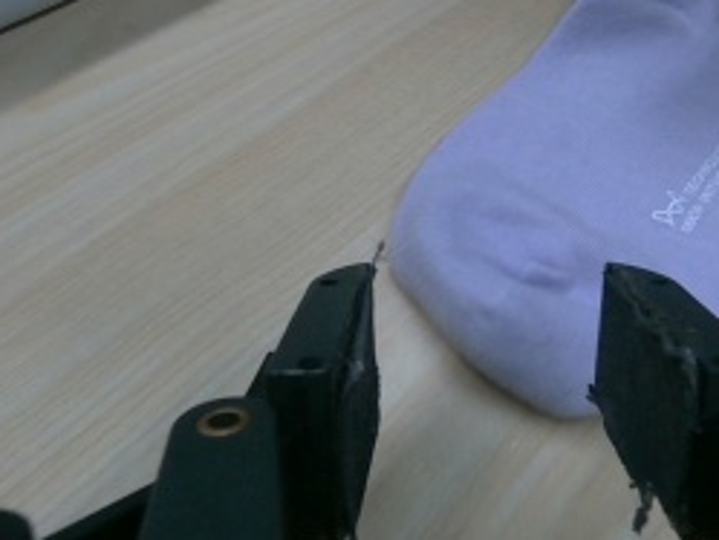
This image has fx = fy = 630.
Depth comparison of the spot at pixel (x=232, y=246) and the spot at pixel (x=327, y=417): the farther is the spot at pixel (x=232, y=246).
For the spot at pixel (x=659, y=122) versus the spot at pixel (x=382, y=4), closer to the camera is the spot at pixel (x=659, y=122).
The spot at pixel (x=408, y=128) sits 17.6 cm from the camera.
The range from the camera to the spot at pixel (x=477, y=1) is 20.6 cm.
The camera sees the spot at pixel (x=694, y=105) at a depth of 17.3 cm.
